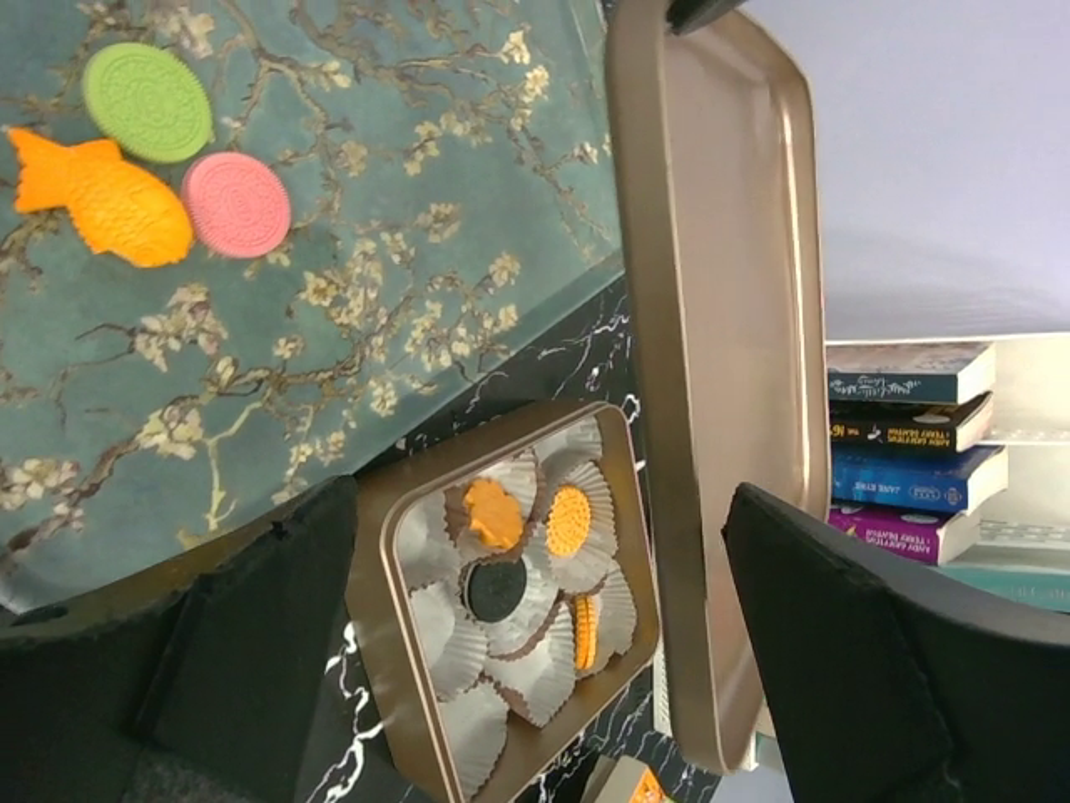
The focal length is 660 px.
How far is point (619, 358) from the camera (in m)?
0.499
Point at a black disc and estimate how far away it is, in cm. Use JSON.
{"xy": [495, 586], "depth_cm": 39.5}
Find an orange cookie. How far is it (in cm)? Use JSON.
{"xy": [495, 519], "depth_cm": 37.9}
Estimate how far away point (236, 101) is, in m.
0.283
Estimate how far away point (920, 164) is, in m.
0.531
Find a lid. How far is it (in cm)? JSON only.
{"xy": [711, 117], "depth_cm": 18.3}
